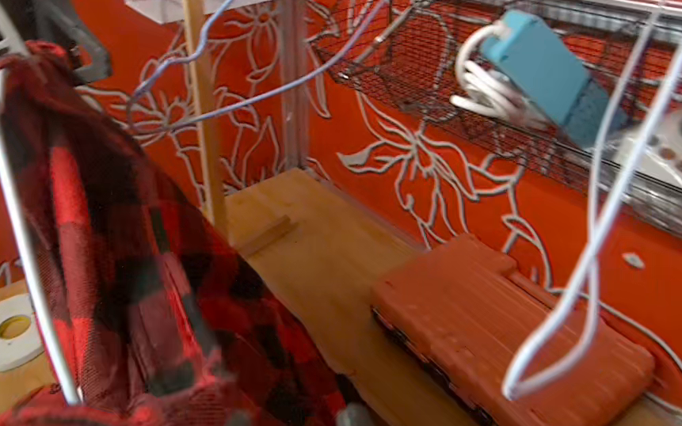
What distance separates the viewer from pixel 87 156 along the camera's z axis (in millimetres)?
291

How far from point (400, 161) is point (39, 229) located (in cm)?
67.9

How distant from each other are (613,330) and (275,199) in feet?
1.82

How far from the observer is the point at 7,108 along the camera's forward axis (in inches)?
9.78

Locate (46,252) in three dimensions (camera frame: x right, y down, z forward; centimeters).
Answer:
(-14.1, 1.7, 24.7)

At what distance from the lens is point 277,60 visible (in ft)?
3.23

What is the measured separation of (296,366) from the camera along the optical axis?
0.54 metres

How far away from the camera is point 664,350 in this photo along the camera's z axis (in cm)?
64.3

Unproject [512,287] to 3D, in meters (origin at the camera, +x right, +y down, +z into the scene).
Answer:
(0.211, 0.082, 0.706)

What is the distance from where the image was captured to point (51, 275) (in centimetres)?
24.6

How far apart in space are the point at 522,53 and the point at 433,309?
1.054 feet

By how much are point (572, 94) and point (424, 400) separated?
352mm

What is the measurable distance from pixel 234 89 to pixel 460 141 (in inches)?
16.76

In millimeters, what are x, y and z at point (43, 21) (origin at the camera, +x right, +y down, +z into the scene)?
(-189, -113, 310)

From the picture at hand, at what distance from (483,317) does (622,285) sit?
0.16m

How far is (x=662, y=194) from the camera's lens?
41.4 centimetres

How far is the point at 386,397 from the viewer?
0.65 meters

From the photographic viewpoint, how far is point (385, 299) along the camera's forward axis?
0.69 metres
